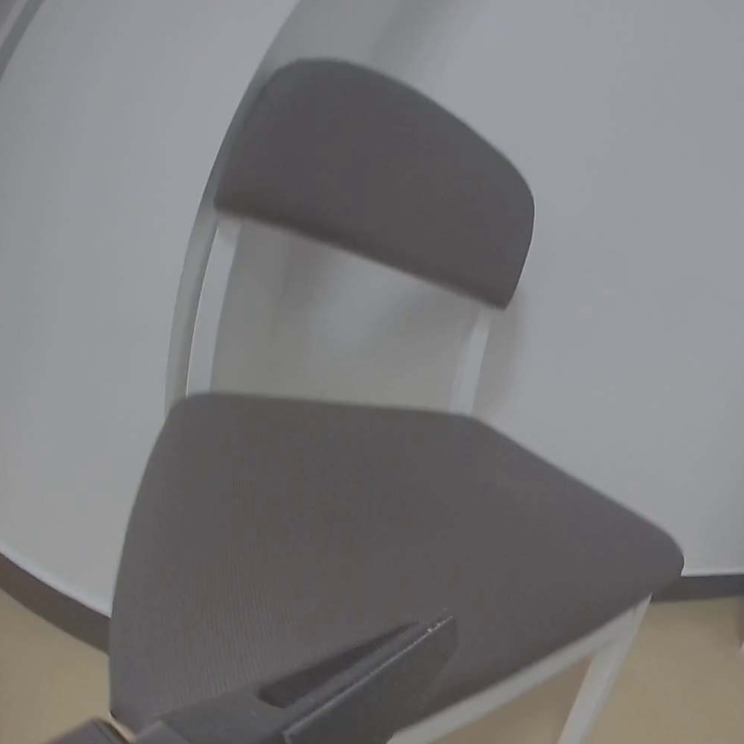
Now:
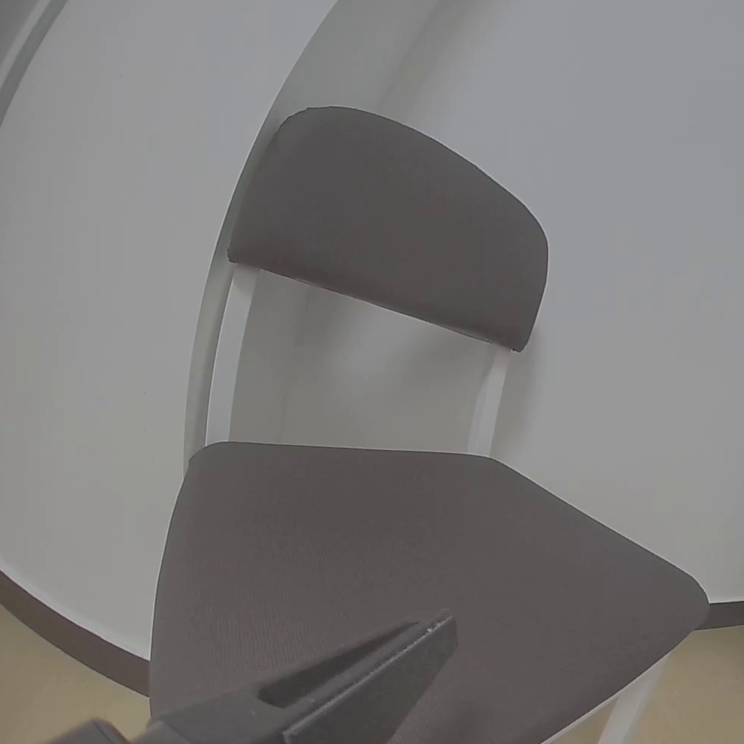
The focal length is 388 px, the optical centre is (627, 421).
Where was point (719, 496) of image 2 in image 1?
[702, 466]
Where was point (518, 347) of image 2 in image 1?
[502, 305]
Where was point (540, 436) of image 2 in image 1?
[523, 399]
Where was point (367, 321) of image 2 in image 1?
[351, 278]
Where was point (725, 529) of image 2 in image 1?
[707, 501]
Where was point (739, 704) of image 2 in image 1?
[716, 675]
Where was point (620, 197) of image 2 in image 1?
[611, 161]
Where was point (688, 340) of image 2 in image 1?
[675, 307]
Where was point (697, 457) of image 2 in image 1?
[680, 426]
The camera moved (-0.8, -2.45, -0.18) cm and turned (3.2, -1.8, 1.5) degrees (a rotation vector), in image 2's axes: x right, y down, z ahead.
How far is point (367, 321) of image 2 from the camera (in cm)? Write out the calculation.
Same point in image 1: (351, 278)
Lens distortion: too large to triangulate
Depth ~ 53.1 cm
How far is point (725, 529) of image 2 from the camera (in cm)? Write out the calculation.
Same point in image 1: (707, 501)
Lens distortion: small
Without the rotation = (707, 501) rotated by (-3.2, 1.8, -1.5) degrees = (723, 522)
Parallax in y = 522 - 529 = -7 px, too small to triangulate
Depth ~ 94.6 cm
